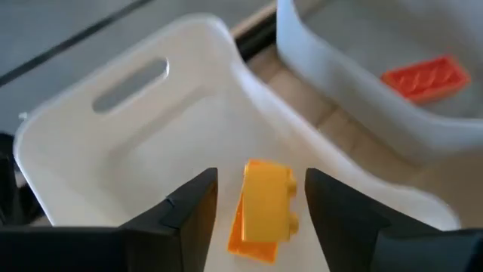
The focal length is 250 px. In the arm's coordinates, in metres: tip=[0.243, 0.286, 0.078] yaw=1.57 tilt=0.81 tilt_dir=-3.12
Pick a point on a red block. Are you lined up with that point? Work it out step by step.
Red block: at (430, 80)
Spot straight below the gripper: (265, 181)
Error right in the picture ≈ 0.151 m
Error up in the picture ≈ 0.106 m
Picture right, in the arm's axes = (cos(yaw), sin(yaw)) = (cos(1.57), sin(1.57)) = (0.001, 1.000)
Picture up, in the arm's axes = (-sin(yaw), cos(yaw)) = (-1.000, 0.001)
Move = error right · picture right + error up · picture up = 0.151 · (0.001, 1.000) + 0.106 · (-1.000, 0.001) = (-0.106, 0.151) m
Target = tip + move = (0.243, 0.286) + (-0.106, 0.151) = (0.137, 0.437) m
Length of the move = √((-0.106)² + 0.151²) = 0.184 m
Lined up (within 0.02 m)? 0.184 ≥ 0.02, so no
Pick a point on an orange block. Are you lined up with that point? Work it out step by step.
Orange block: at (259, 250)
Spot straight below the gripper: (265, 181)
Error right in the picture ≈ -0.002 m
Error up in the picture ≈ -0.027 m
Picture right, in the arm's axes = (cos(yaw), sin(yaw)) = (cos(1.57), sin(1.57)) = (0.001, 1.000)
Picture up, in the arm's axes = (-sin(yaw), cos(yaw)) = (-1.000, 0.001)
Move = error right · picture right + error up · picture up = -0.002 · (0.001, 1.000) + (-0.027) · (-1.000, 0.001) = (0.027, -0.002) m
Target = tip + move = (0.243, 0.286) + (0.027, -0.002) = (0.270, 0.284) m
Length of the move = √(0.027² + (-0.002)²) = 0.027 m
Lined up (within 0.02 m)? 0.027 ≥ 0.02, so no
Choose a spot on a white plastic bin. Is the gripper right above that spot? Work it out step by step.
White plastic bin: at (358, 38)
Spot straight below the gripper: (265, 181)
Error right in the picture ≈ 0.109 m
Error up in the picture ≈ 0.176 m
Picture right, in the arm's axes = (cos(yaw), sin(yaw)) = (cos(1.57), sin(1.57)) = (0.001, 1.000)
Picture up, in the arm's axes = (-sin(yaw), cos(yaw)) = (-1.000, 0.001)
Move = error right · picture right + error up · picture up = 0.109 · (0.001, 1.000) + 0.176 · (-1.000, 0.001) = (-0.176, 0.109) m
Target = tip + move = (0.243, 0.286) + (-0.176, 0.109) = (0.067, 0.395) m
Length of the move = √((-0.176)² + 0.109²) = 0.207 m
Lined up (within 0.02 m)? 0.207 ≥ 0.02, so no
